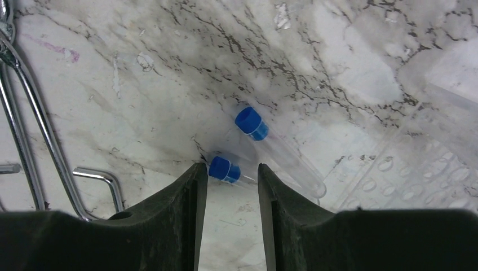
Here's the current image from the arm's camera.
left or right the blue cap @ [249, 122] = right
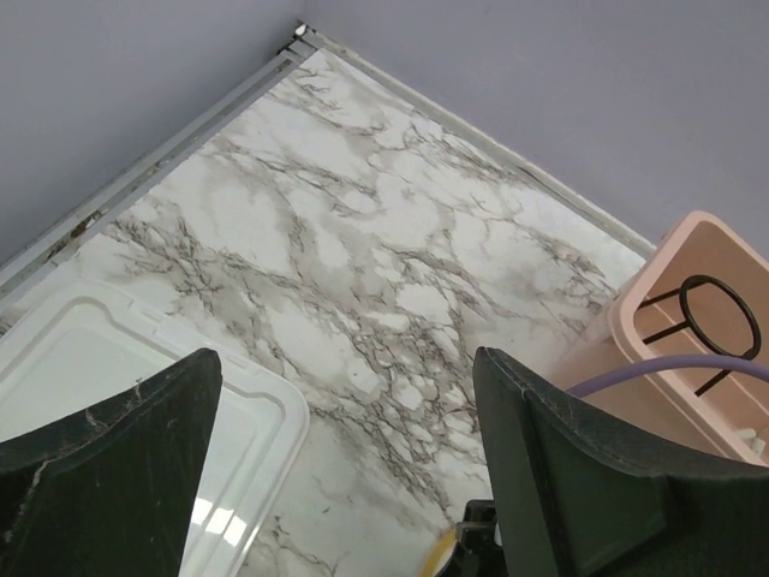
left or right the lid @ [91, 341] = left
